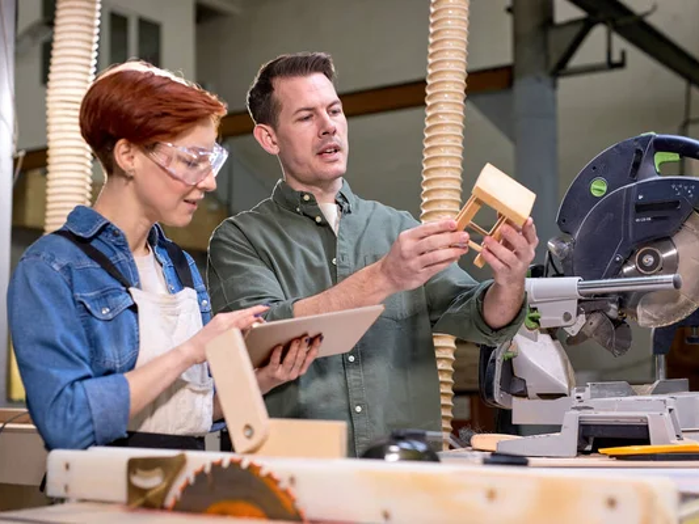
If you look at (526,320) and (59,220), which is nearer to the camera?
(526,320)

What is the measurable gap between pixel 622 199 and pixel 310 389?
1.04 metres

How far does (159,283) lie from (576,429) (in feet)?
3.53

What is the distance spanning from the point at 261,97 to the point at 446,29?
2.26 feet

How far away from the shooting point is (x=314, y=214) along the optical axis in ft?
8.72

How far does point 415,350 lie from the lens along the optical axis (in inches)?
102

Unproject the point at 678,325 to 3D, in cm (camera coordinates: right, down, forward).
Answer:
(98, 19, 288)

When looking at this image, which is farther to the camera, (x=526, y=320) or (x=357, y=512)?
(x=526, y=320)

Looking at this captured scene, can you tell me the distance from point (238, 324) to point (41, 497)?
2.47m

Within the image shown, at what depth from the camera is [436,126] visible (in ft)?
10.0

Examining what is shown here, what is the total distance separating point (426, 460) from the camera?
1.48 m

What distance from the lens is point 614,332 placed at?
9.14 feet

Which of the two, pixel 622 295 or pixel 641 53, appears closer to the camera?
pixel 622 295

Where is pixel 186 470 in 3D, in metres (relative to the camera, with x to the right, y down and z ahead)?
(-0.24, 0.31, 1.45)

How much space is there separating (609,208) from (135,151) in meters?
1.43

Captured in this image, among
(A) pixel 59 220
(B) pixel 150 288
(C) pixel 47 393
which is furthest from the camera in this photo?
(A) pixel 59 220

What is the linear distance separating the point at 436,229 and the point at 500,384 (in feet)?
2.27

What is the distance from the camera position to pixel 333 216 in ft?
8.83

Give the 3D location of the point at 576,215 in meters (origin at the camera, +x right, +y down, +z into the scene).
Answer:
(0.66, -0.14, 2.82)

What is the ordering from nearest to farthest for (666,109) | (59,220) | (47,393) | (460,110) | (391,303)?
(47,393), (391,303), (460,110), (59,220), (666,109)

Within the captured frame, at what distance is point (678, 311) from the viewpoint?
2.73 m

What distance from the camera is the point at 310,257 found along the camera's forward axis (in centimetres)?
262

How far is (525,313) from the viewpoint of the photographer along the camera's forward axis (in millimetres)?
2460
